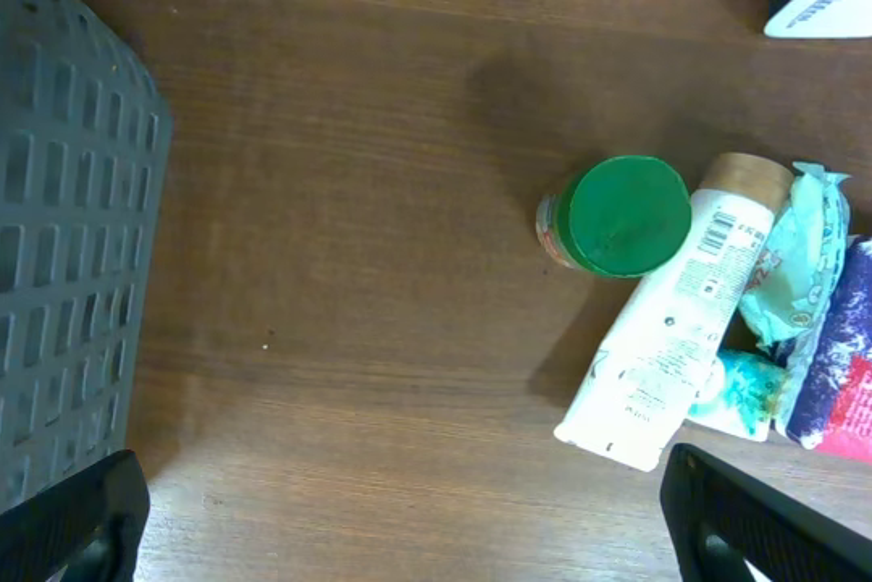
Tell me how far into the scene the grey basket located at (2, 243) sits, measured from the camera. -> around 20.8 cm
is the grey basket located at (2, 243) on the gripper's right side
Answer yes or no. -> no
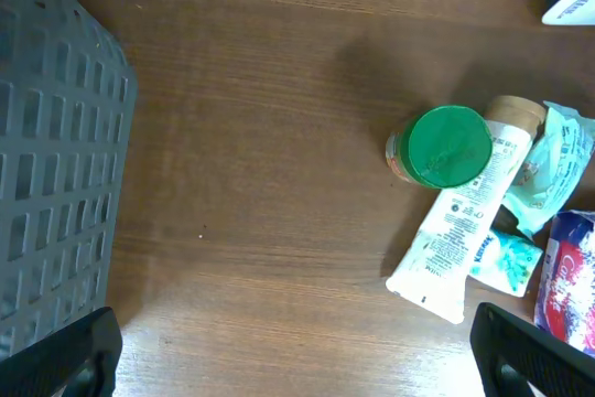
Tell me how far into the scene the green-lidded jar located at (446, 146) sits, measured from the camera. -> around 27.8 cm
is the grey basket located at (21, 165) on the gripper's right side
Answer yes or no. -> no
